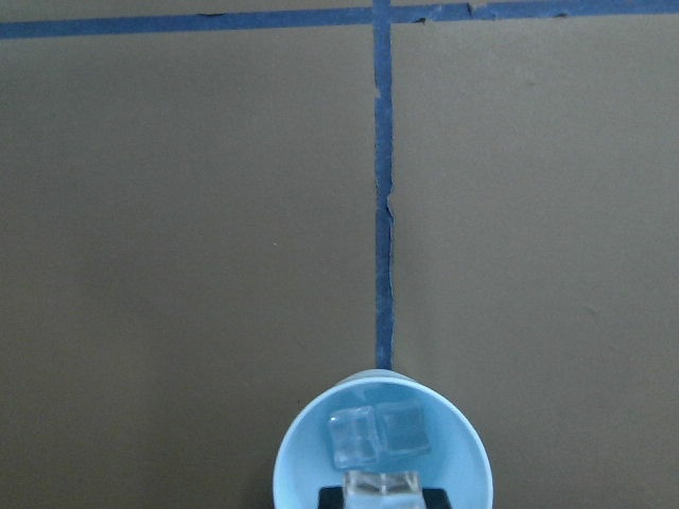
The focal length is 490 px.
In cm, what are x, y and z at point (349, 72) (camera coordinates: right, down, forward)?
(0.5, -9.9, 27.0)

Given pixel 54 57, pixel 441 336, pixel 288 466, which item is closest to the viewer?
pixel 288 466

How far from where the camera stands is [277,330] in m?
0.263

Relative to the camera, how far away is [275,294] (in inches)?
10.40

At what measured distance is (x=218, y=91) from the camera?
0.897ft

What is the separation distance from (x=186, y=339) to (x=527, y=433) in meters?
0.186

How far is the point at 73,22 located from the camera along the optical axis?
28.1 centimetres

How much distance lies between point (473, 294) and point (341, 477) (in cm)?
11.4

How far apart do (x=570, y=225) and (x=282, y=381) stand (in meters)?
0.173

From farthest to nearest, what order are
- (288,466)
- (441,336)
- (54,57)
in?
(54,57) > (441,336) > (288,466)

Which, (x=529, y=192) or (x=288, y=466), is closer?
(x=288, y=466)

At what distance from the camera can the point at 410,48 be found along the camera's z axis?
0.884 ft

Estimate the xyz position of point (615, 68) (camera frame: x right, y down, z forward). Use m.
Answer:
(0.148, -0.099, 0.263)

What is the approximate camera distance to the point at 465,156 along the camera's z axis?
264 mm

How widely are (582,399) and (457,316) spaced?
2.99 inches

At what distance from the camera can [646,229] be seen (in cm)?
25.6

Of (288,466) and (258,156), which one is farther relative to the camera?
(258,156)

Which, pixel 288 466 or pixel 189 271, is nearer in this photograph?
pixel 288 466

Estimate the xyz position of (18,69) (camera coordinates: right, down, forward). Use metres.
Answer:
(-0.185, -0.106, 0.281)

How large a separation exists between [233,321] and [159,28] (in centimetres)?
17.1

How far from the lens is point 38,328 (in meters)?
0.270

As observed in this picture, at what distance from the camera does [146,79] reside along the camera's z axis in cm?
27.6

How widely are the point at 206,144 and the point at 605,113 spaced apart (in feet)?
0.710
